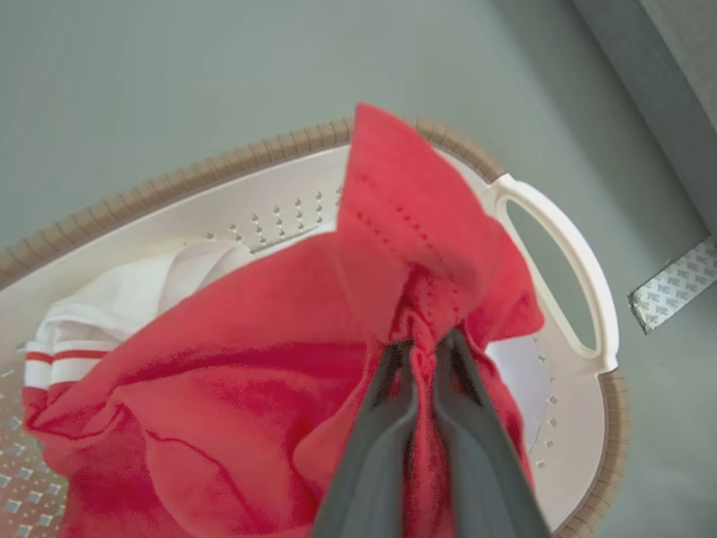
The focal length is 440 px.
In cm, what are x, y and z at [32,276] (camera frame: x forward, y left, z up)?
(20.0, 13.7, -0.4)

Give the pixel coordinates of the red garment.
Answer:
(218, 395)

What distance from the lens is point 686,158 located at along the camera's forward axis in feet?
1.166

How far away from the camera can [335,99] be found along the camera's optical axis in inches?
15.94

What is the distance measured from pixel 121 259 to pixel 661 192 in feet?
1.563

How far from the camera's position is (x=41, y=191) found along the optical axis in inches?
14.11

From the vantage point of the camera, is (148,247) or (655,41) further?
(655,41)

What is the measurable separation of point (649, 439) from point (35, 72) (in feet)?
1.993

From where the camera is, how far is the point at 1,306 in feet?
0.656

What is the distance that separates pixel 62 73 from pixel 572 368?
441 millimetres

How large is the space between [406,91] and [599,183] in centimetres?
20.9

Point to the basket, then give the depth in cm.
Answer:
[139, 233], 21.6 cm

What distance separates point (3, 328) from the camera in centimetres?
20.5

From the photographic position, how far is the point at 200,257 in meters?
0.242

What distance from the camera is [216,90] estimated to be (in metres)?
0.395

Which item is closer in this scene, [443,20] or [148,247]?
[148,247]

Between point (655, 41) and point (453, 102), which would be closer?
point (655, 41)

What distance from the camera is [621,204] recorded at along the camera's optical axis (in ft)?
1.350

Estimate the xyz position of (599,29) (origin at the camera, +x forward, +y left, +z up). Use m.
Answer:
(0.384, -0.219, 0.219)
